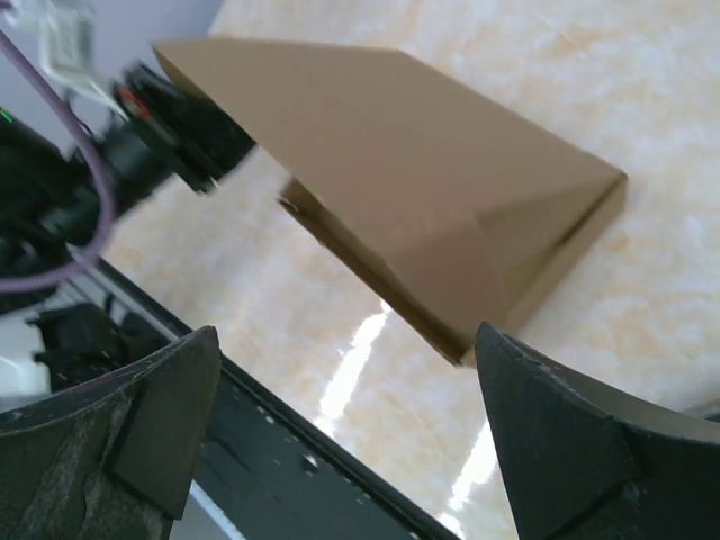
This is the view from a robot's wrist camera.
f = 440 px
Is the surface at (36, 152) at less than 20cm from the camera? no
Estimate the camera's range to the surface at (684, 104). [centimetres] approx. 36.3cm
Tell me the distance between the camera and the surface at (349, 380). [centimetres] approx. 44.5cm
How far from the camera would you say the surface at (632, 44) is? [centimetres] approx. 39.3cm
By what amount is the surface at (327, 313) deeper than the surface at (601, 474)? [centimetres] approx. 40.0cm
